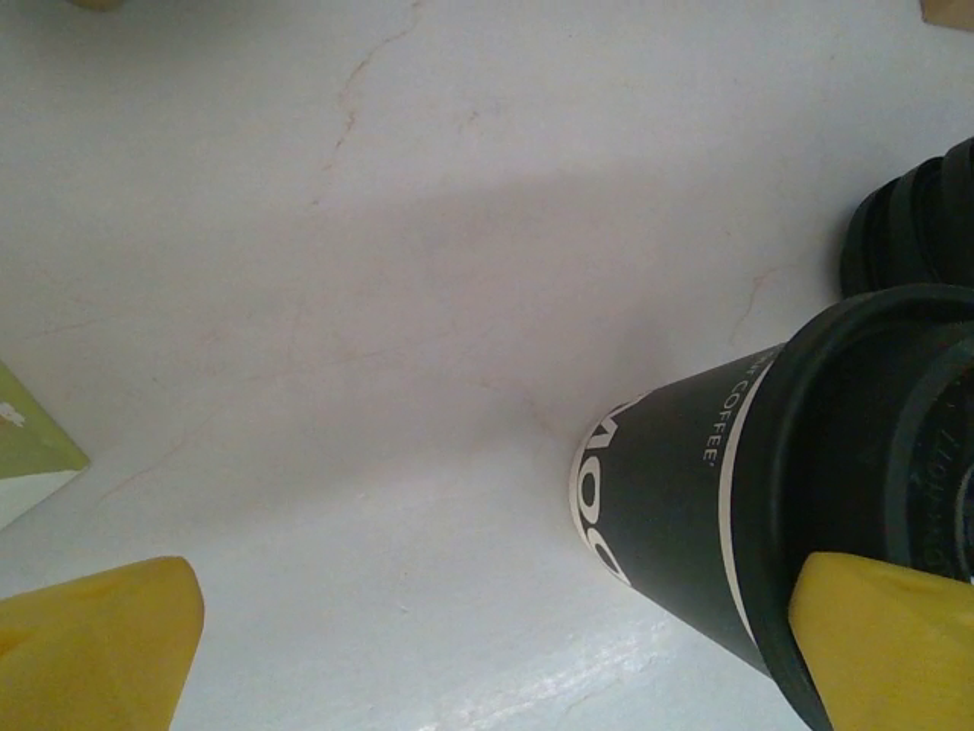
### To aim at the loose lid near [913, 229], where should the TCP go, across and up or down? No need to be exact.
right 0.15 metres and up 0.03 metres

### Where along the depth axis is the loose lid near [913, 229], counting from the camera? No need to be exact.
0.21 metres

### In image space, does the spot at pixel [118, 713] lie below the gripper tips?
yes

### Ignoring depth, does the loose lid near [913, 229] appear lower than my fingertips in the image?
no

